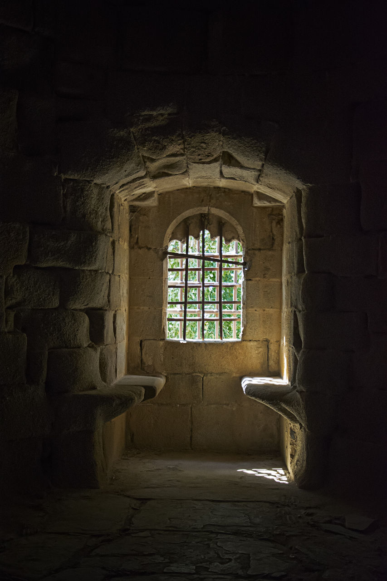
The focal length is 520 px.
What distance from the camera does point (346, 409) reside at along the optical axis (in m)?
3.60

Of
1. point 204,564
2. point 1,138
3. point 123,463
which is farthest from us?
point 123,463

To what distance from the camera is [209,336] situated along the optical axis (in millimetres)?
7375

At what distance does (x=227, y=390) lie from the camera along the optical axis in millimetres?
5316

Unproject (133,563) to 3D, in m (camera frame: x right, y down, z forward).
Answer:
(-0.31, 1.41, 2.68)

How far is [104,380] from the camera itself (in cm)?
422

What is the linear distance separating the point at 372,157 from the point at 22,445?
3.09m

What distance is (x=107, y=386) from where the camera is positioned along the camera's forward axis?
13.7 feet

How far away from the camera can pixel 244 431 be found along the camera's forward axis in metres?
5.30

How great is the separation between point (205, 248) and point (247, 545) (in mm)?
3573

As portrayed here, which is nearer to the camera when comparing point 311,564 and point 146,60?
point 311,564

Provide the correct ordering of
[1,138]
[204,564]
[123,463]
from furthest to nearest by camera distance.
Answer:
[123,463]
[1,138]
[204,564]

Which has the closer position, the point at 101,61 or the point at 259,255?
the point at 101,61

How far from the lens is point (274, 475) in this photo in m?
4.36

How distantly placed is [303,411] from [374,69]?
2418 mm

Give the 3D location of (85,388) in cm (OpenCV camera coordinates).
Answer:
(-80, 73, 384)

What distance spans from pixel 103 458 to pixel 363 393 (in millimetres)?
2007

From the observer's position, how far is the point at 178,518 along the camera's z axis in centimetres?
328

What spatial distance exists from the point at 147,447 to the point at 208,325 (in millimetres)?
2335

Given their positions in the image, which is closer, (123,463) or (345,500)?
(345,500)

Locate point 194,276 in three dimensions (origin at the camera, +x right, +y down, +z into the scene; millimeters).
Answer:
(11, -175, 6348)

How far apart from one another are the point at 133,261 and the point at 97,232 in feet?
4.80

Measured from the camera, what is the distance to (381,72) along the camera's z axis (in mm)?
3504
